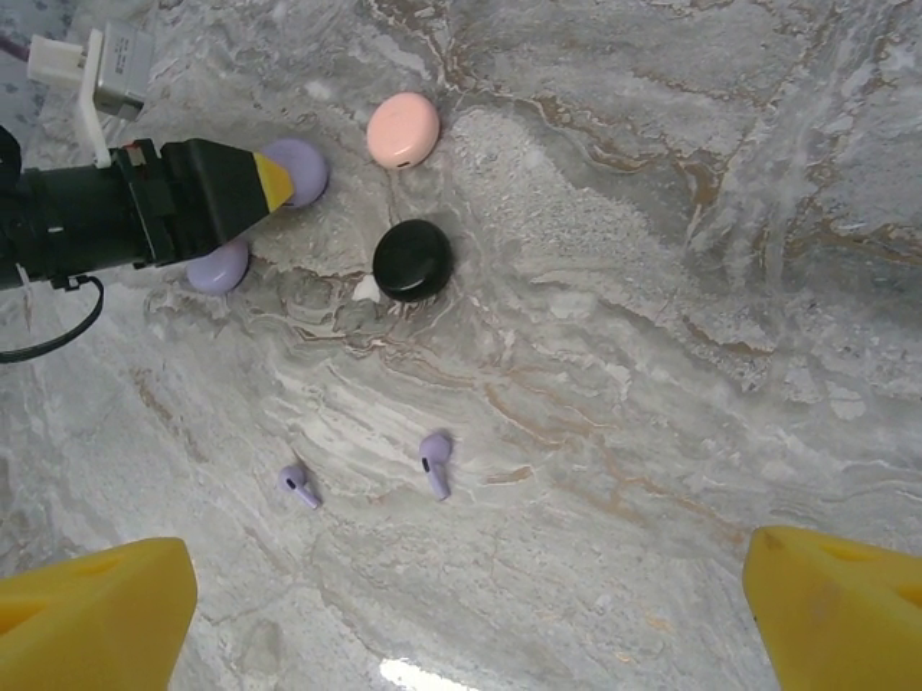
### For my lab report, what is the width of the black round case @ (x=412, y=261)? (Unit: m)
0.049 m

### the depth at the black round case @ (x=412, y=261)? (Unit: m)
0.318 m

